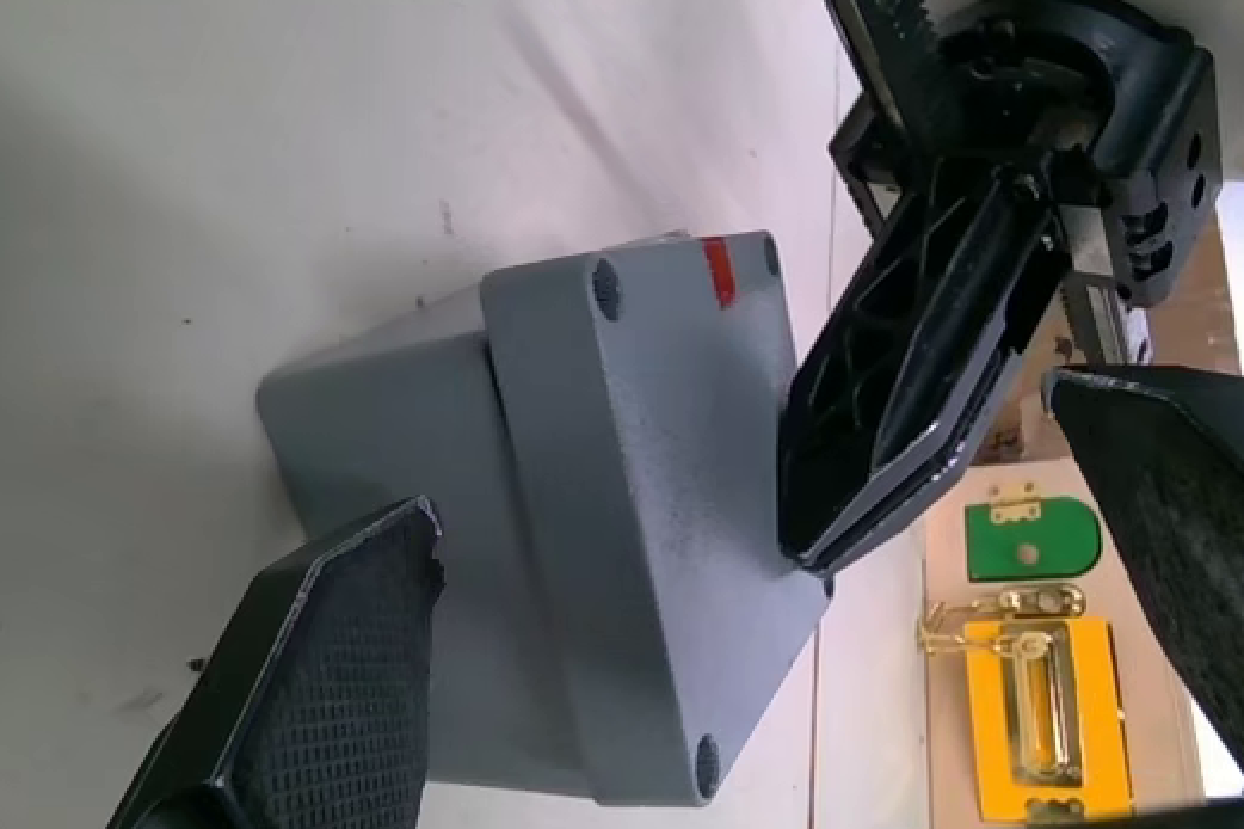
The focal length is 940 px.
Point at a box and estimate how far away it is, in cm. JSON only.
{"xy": [392, 471], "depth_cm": 11.3}
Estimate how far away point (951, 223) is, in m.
0.145
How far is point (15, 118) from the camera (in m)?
0.095
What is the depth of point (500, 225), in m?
0.183
